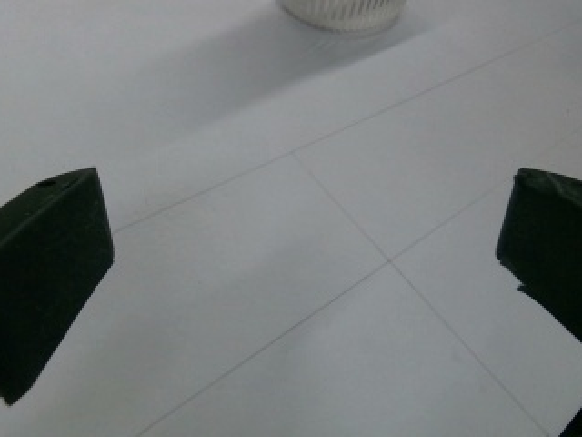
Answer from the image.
closer to viewer the surface at (479, 93) vs the surface at (73, 79): The surface at (73, 79)
the surface at (575, 153) depth (from camera): 299 millimeters
the surface at (55, 35)/the surface at (546, 26) closer to camera: The surface at (55, 35)
